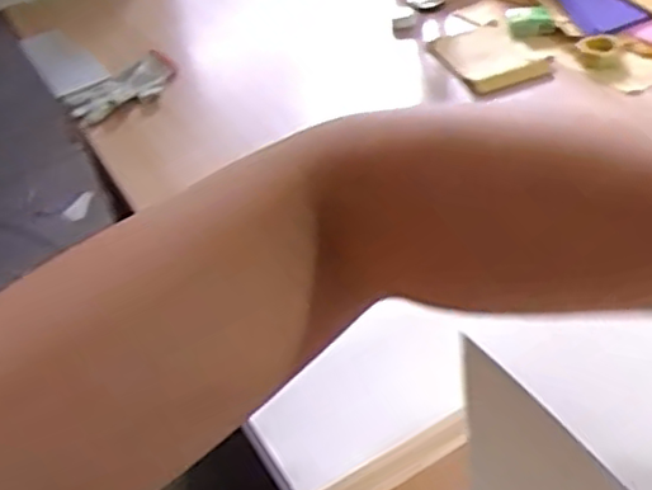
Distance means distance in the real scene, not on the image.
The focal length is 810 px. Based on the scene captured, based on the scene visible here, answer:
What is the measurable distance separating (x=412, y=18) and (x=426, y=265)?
1.238 meters

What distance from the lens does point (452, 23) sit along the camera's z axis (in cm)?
137.8

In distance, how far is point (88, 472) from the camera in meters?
0.248

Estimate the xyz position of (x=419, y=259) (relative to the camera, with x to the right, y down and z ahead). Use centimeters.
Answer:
(3.0, 0.5, 26.2)

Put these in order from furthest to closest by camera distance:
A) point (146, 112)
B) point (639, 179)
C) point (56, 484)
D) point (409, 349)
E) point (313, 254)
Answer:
point (146, 112)
point (409, 349)
point (313, 254)
point (56, 484)
point (639, 179)

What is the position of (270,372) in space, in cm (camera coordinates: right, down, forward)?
(-1.9, 4.3, 27.6)

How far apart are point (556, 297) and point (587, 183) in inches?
1.90

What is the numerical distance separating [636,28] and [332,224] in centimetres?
117.2

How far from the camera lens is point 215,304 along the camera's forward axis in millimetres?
268

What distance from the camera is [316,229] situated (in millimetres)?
269

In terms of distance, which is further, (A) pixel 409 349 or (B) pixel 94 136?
(B) pixel 94 136

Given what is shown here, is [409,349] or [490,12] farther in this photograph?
[490,12]

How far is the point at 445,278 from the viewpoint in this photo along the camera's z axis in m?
0.268

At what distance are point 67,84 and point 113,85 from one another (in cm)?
18.3

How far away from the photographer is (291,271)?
10.67 inches

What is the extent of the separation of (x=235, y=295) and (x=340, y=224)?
0.042 m

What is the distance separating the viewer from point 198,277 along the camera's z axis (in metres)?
0.272

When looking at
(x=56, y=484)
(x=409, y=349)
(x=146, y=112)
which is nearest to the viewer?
(x=56, y=484)

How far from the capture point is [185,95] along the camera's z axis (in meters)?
1.293

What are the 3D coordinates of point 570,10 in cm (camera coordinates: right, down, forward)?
(40.6, -39.0, 132.6)

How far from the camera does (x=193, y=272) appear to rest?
0.273m

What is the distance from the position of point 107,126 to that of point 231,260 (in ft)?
3.588

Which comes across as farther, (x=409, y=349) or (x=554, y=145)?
(x=409, y=349)
